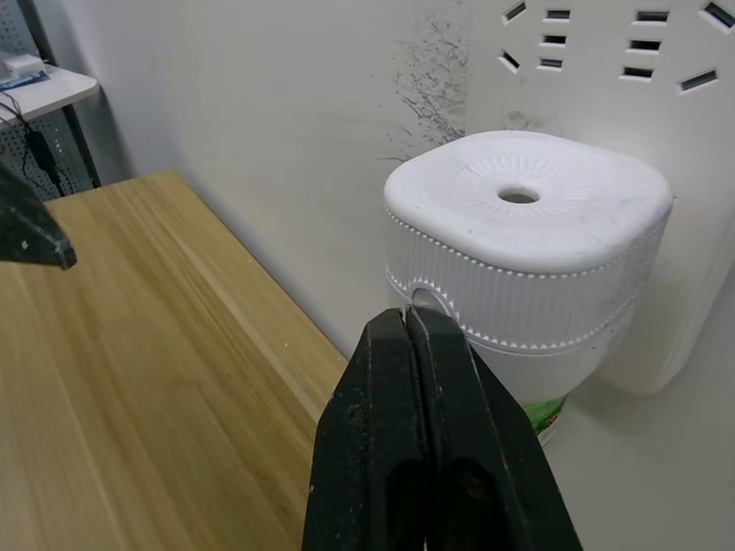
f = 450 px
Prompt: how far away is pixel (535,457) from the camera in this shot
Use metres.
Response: ~0.062 meters.

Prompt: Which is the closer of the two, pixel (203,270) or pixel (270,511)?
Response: Pixel (270,511).

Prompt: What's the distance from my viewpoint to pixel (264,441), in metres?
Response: ~0.320 meters.

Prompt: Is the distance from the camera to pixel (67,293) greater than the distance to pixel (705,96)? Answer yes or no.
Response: Yes.

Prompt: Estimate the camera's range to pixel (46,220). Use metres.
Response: ~0.113 meters.

